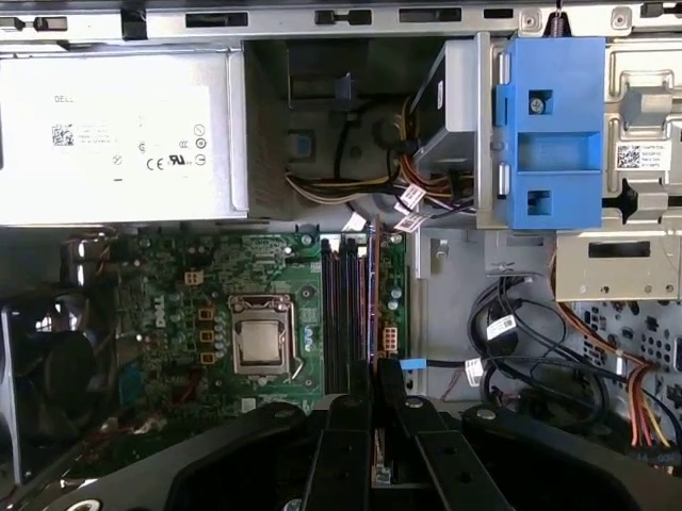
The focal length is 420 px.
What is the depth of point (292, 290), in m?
0.345
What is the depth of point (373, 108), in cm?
34.0
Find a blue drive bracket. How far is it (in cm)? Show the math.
Pixel: (550, 100)
Opposite edges: (549, 38), (549, 228)
Size in the image = 228 − 38 = 190 px
Physical size ≈ 8.1 cm
Depth = focal length × physical size / size in the image = 420 × 8.1 / 190 = 17.9 cm
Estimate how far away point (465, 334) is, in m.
0.364
